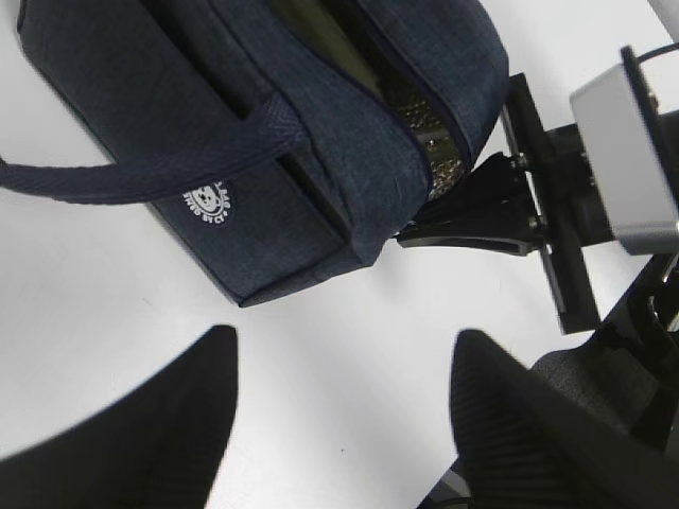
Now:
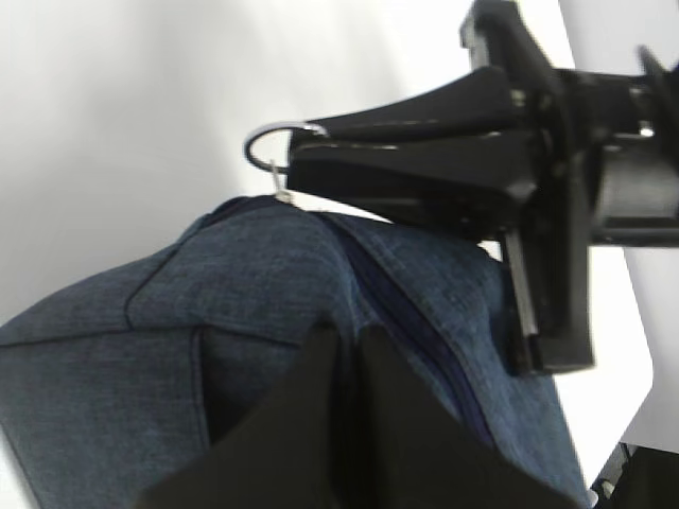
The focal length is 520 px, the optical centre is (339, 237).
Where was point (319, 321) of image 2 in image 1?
moved
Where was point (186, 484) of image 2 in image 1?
on the gripper
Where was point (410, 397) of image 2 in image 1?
on the gripper
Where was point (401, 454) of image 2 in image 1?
on the gripper
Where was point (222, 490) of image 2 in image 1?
on the gripper
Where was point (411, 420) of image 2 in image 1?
on the gripper
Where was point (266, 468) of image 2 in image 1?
on the gripper
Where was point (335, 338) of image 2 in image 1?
on the gripper
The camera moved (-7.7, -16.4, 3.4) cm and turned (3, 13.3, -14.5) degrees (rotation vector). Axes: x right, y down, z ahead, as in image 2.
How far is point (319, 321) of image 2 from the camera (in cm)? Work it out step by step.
Match in image 1: it moved, so can't triangulate
Depth ≈ 11.4 cm
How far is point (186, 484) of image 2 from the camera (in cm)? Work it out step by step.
Match in image 1: it moves with the camera, so can't triangulate
Depth ≈ 5.9 cm
